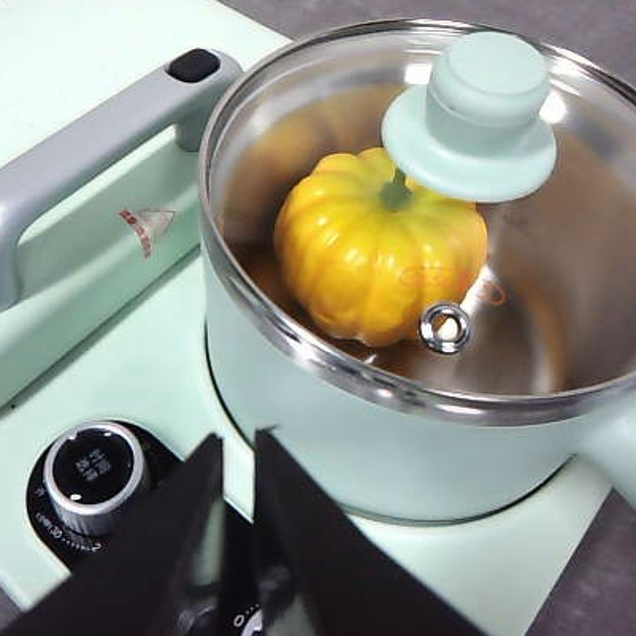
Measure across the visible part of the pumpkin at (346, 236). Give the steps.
Real size: about 7.2 cm
Edges: (285, 198), (449, 299)
Size in the image = sqrt((449 - 285)^2 + (299 - 198)^2) = 193 px
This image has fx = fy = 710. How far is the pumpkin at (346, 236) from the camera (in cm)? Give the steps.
Distance from the camera = focal length * real size / size in the image = 710 * 7.2 / 193 = 26.5 cm
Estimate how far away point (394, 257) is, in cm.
25.4
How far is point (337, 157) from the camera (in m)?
0.28
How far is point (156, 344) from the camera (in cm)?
28.8
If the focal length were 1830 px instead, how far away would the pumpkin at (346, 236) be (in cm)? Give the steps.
Distance from the camera = focal length * real size / size in the image = 1830 * 7.2 / 193 = 68.3 cm
